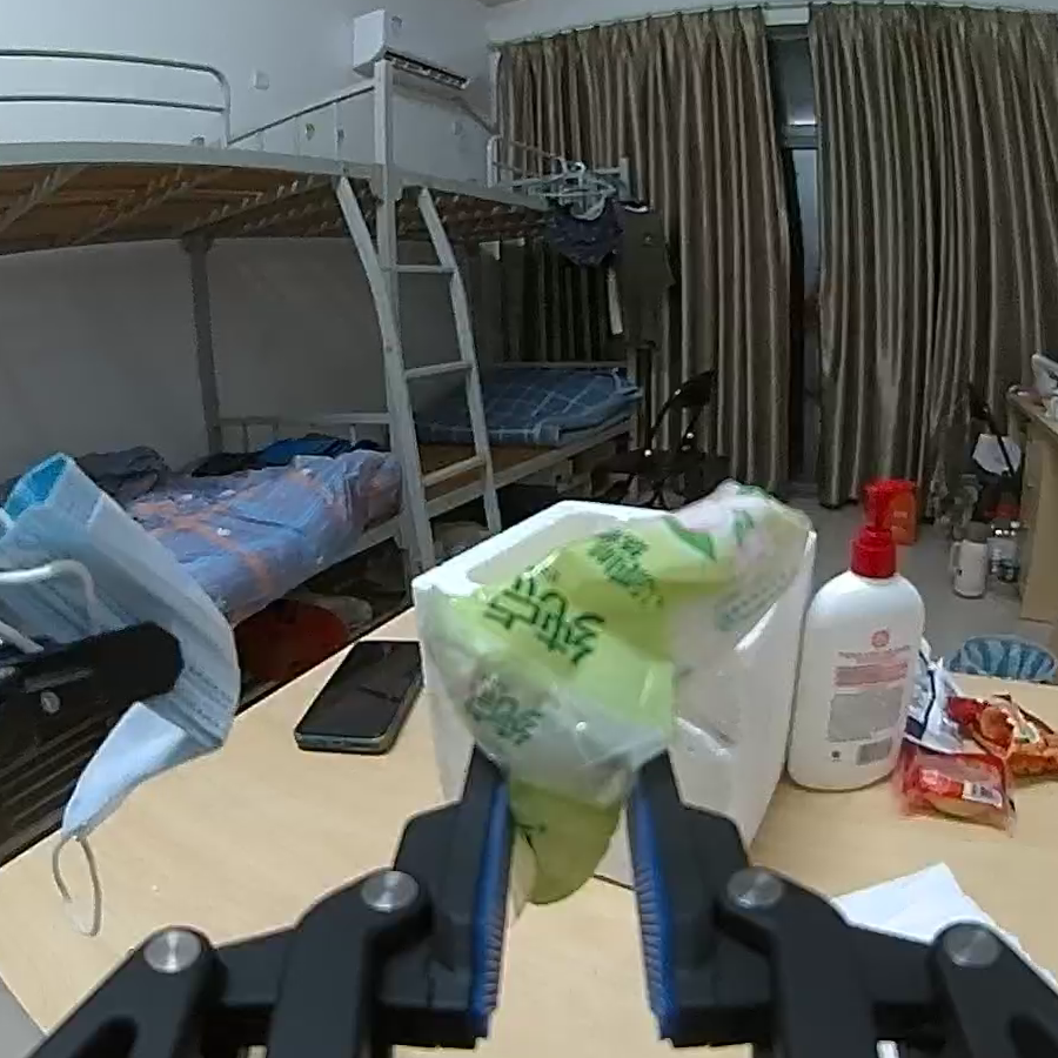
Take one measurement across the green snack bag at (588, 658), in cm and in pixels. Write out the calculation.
Physical size ≈ 3.6 cm
Edges: (485, 588), (675, 717)
Size in the image = sqrt((675 - 485)^2 + (717 - 588)^2) = 230 px
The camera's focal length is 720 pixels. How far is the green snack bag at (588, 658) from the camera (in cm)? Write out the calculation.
Depth = focal length * physical size / size in the image = 720 * 3.6 / 230 = 11.3 cm
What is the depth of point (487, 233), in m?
3.290
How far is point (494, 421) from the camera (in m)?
3.296
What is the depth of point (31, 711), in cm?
13.3
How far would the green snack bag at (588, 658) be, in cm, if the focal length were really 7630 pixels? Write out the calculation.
Depth = focal length * physical size / size in the image = 7630 * 3.6 / 230 = 119.4 cm
